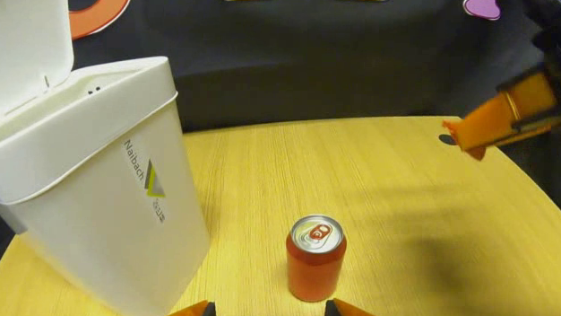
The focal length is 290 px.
Q: For the white bin at (99,193) and the spot at (192,153), which is farther from the camera?
A: The spot at (192,153).
Q: Can you tell how far the red pop can at (315,257) is from the camera?
A: Roughly 245 mm.
Q: How far into the scene is the round wooden table at (422,220), counting from the camera?
A: Roughly 402 mm.
Q: Taking the spot at (140,159) as the reference, how far behind it is the spot at (254,88) in depth?
A: Roughly 355 mm.
Q: How far into the scene is the spot at (483,169), counting from the camera?
A: Roughly 512 mm.
Q: distance camera the spot at (429,162)
A: Roughly 536 mm.
